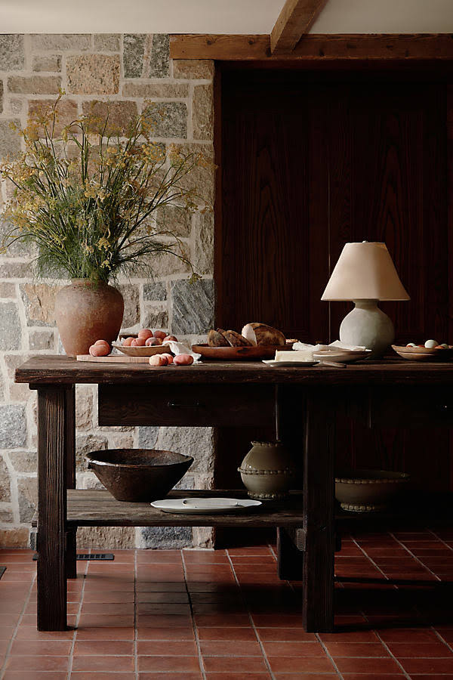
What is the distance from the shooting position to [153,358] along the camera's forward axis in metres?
2.90

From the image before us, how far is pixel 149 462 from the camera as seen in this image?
11.1 feet

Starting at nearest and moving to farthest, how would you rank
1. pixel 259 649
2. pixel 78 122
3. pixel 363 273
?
pixel 259 649 < pixel 363 273 < pixel 78 122

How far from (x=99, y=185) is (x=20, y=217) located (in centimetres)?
33

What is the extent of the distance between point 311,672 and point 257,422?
2.72 feet

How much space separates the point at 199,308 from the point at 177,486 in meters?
0.87

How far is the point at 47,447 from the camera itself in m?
2.90

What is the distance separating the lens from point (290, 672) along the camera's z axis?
8.48ft

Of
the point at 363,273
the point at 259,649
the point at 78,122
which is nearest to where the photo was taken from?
the point at 259,649

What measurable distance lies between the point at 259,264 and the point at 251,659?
2.34 m

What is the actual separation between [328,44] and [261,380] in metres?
2.13

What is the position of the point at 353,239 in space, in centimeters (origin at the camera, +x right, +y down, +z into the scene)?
(69, -55, 460)

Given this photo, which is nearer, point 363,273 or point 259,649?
point 259,649

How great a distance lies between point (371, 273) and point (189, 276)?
1159 millimetres

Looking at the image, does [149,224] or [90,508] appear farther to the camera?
[149,224]

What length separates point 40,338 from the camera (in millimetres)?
4125

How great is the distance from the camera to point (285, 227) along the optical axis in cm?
456

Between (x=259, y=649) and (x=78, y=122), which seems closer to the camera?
(x=259, y=649)

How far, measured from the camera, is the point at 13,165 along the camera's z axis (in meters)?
3.47

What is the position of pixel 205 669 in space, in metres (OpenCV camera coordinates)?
(-0.06, 1.01, 2.61)

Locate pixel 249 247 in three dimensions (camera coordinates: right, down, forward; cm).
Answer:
(12, -50, 455)

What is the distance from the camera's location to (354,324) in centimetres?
326

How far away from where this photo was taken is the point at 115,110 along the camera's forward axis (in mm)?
4129
